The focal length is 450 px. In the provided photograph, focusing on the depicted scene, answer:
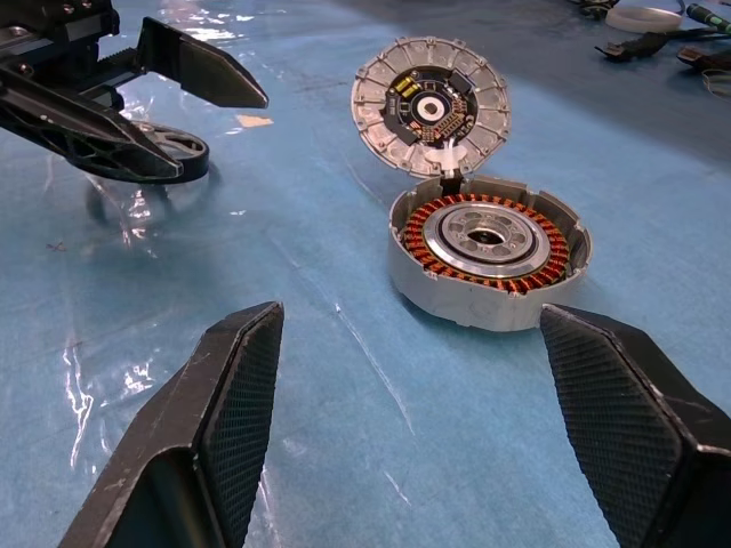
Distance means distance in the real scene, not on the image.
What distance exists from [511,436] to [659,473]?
106mm

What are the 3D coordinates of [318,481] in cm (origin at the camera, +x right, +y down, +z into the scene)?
(-1.5, 6.9, 15.2)

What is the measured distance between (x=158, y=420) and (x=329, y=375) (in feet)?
0.401

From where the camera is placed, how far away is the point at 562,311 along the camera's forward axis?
9.5 centimetres

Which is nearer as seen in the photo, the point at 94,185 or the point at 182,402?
the point at 182,402

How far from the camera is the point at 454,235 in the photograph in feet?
0.684

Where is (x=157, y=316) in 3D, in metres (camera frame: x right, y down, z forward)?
(-0.094, 0.018, 0.206)

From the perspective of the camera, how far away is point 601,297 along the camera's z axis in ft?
0.730

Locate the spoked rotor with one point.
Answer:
(176, 148)

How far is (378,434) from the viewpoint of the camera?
16.5 centimetres

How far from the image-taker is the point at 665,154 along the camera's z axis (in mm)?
350

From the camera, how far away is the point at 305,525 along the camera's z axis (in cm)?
14.1

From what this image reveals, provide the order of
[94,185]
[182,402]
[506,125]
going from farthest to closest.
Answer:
1. [94,185]
2. [506,125]
3. [182,402]

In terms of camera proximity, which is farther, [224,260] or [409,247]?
[224,260]

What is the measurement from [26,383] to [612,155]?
39.4 centimetres

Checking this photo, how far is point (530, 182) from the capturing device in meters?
0.310

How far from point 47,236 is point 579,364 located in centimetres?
27.5

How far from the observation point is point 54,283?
0.724ft
